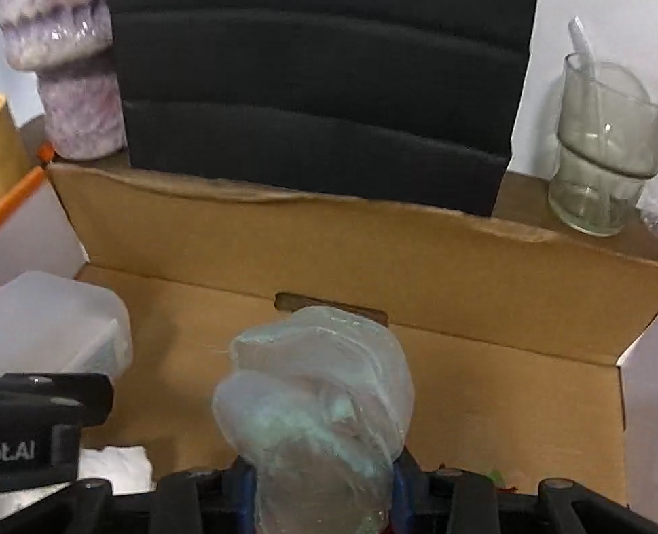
Query: Depth check: which is nearer the camera, the spot at [5, 222] or the spot at [278, 330]?
Result: spot at [278, 330]
Query: Depth check: which is nearer the camera, the spot at [392, 391] or the spot at [447, 85]?
Result: spot at [392, 391]
Query: Depth check: which is nearer the camera, the spot at [378, 222] or the spot at [270, 306]?
Result: spot at [378, 222]
Query: What's the distance from my viewpoint to the spot at [110, 106]? Give it in mm. Leave out the unit.
Result: 366
Query: How much distance lies between the spot at [5, 222] and the spot at [270, 306], point to point? Give it in mm. Leave out the unit.
Result: 146
